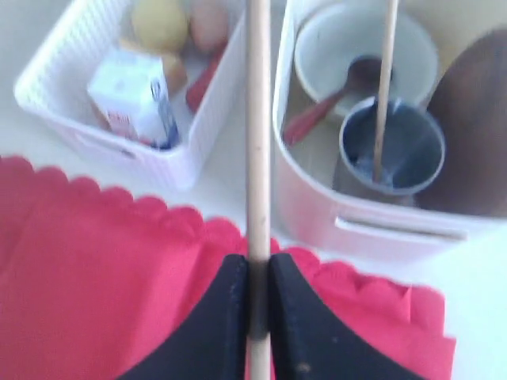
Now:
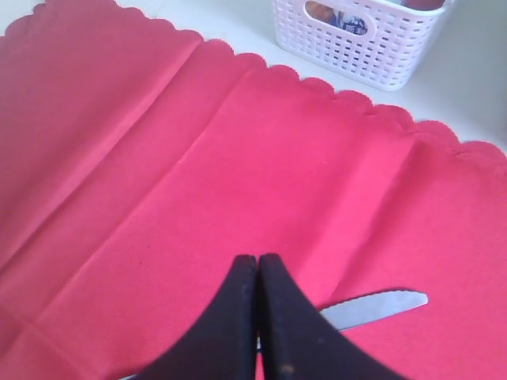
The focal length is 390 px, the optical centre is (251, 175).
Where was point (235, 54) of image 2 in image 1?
[35, 170]
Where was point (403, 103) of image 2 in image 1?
[195, 202]
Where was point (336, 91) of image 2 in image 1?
[134, 198]
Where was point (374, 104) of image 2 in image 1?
[169, 206]
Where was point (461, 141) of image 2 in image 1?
[242, 235]
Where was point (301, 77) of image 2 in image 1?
[102, 189]
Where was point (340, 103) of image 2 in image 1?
[138, 211]
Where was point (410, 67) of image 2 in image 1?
[190, 176]
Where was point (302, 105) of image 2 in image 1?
[100, 221]
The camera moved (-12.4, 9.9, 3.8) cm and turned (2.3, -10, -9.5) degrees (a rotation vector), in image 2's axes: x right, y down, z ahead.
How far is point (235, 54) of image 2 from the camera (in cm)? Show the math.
In image 1: (35, 170)
Lens distortion: small
Without the rotation = (35, 170) rotated by (-2.3, 10, 9.5) degrees = (119, 158)
Parallax in x = 119 - 235 = -116 px
Pixels from centre = 119 - 251 = -132 px
Depth = (focal length * move right - pixels from centre * move ahead) / parallax = (390 * (-12.4) - (-132) * 3.8) / (-116) = (-4836 - (-501.6)) / (-116) = -4334.4 / (-116) = 37.4 cm
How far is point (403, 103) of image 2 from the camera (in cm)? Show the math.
In image 1: (195, 202)
Lens distortion: small
Without the rotation = (195, 202) rotated by (-2.3, 10, 9.5) degrees = (258, 213)
Parallax in x = 258 - 403 = -145 px
Pixels from centre = 258 - 251 = 7 px
Depth = (focal length * move right - pixels from centre * move ahead) / parallax = (390 * (-12.4) - 7 * 3.8) / (-145) = (-4836 - 26.6) / (-145) = -4862.6 / (-145) = 33.5 cm
